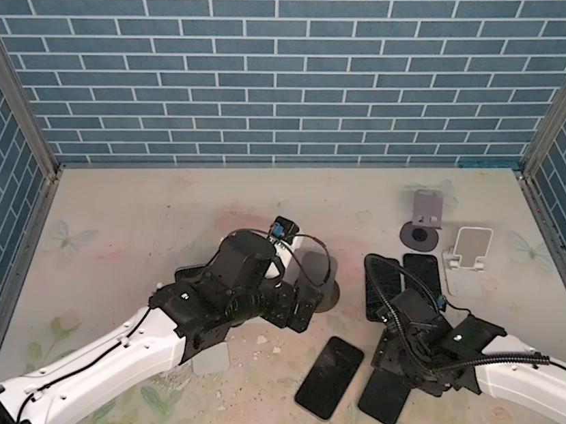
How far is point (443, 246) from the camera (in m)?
1.09
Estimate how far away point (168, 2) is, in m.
0.96
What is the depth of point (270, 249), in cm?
63.0
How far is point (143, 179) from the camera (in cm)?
122.8
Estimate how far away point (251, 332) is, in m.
0.96
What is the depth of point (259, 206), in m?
1.16
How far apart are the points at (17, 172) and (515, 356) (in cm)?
105.8
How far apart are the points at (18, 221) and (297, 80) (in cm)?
70.6
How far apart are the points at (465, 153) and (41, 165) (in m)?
1.06
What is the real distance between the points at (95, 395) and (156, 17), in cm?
74.1
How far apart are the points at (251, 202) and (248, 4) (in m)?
0.43
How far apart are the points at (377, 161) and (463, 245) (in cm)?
37.3
